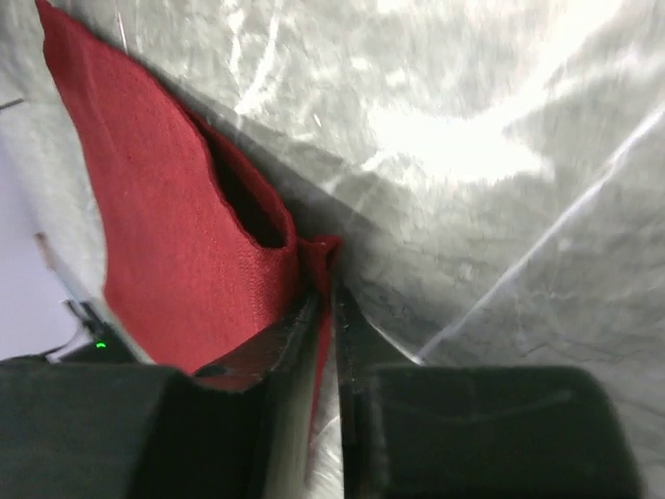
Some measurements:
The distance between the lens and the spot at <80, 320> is 612 millimeters.
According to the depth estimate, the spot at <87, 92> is 233 millimeters from the camera.
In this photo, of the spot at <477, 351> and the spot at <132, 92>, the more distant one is the spot at <132, 92>.
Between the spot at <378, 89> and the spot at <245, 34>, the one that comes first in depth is the spot at <378, 89>.
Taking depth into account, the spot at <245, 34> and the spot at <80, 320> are 627 millimeters apart.
